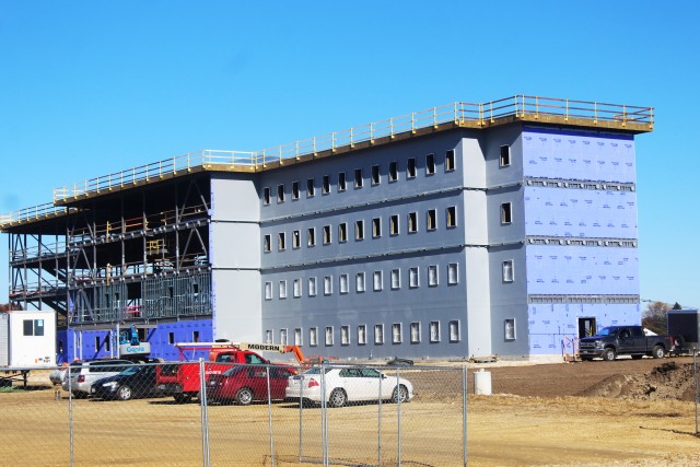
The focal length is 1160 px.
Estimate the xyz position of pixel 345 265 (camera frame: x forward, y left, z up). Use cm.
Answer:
(7156, 30, -195)

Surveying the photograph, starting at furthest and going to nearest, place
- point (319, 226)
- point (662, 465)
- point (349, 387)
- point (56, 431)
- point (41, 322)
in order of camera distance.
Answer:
1. point (319, 226)
2. point (41, 322)
3. point (349, 387)
4. point (662, 465)
5. point (56, 431)

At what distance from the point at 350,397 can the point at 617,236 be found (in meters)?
42.0

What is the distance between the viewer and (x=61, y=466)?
1806 cm

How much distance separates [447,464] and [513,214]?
4387 cm

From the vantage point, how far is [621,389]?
4009 cm

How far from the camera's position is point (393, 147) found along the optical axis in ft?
223

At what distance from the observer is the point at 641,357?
61.3 metres

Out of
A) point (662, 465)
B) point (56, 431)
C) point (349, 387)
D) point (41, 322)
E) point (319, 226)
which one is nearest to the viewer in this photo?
point (56, 431)

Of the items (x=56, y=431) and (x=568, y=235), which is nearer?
(x=56, y=431)

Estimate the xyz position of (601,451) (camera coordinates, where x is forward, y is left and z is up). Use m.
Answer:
(23.06, -4.97, -4.31)

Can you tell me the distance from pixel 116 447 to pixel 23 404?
1.75 m

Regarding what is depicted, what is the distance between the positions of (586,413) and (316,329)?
138 ft

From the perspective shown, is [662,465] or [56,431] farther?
[662,465]

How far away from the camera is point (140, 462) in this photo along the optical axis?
19469 millimetres

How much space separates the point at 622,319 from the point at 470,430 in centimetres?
3918

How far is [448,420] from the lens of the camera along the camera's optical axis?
69.9 feet

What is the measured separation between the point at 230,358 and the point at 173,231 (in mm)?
40778

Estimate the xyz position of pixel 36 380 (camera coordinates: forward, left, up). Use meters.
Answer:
(64.75, 17.43, -8.15)

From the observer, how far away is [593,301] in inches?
2495

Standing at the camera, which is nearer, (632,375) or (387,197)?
(632,375)

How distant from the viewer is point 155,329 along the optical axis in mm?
79875

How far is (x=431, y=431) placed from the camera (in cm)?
2073
